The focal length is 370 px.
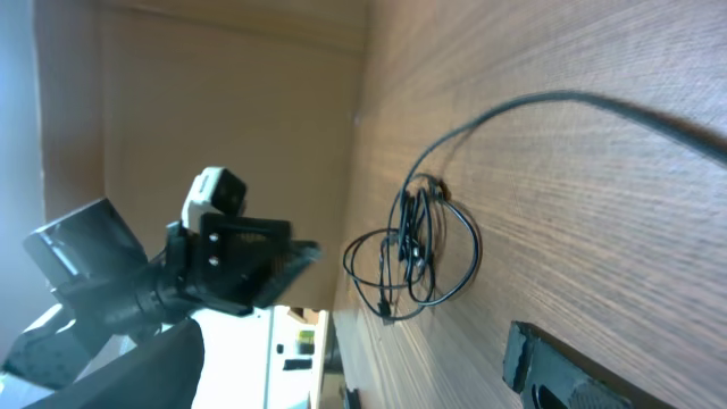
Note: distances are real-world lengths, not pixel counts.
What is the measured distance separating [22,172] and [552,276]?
1.156 meters

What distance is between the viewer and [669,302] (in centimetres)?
12.2

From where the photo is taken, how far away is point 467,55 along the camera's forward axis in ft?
0.969

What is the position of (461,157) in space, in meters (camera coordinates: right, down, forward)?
(0.080, -0.036, 0.289)

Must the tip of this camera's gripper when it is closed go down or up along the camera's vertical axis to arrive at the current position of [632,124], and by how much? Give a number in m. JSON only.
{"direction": "up", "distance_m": 0.066}

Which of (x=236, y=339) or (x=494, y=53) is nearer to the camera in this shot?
(x=494, y=53)

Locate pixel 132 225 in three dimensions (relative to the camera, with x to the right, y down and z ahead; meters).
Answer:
(-0.574, 0.055, 0.923)

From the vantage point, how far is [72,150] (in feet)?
2.893

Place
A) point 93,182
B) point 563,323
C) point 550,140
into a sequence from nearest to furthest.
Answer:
1. point 563,323
2. point 550,140
3. point 93,182

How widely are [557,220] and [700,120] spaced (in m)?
0.071

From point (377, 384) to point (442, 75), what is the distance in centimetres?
38.5

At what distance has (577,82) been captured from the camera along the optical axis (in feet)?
0.565

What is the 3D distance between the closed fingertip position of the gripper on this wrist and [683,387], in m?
0.108

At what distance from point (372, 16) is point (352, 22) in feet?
0.377

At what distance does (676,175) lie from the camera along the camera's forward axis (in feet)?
0.405

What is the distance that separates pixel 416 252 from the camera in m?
0.358

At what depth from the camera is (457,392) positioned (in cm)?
26.3

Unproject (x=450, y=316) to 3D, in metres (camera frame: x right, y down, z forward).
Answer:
(0.070, 0.087, 0.286)

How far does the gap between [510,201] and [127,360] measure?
0.665 feet

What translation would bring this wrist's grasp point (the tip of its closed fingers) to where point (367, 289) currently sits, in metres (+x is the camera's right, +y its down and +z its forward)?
(0.012, 0.102, 0.498)

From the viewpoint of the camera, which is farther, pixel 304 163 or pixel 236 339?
pixel 236 339

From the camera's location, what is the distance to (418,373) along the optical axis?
34.1cm

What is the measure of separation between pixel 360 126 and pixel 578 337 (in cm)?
68.2

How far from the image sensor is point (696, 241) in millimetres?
116

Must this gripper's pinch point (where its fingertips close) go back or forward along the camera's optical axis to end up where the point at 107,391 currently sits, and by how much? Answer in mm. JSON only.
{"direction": "back", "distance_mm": 35}

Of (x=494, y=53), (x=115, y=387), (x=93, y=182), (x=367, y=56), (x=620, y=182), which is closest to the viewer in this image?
(x=115, y=387)

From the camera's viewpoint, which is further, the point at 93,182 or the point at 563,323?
the point at 93,182
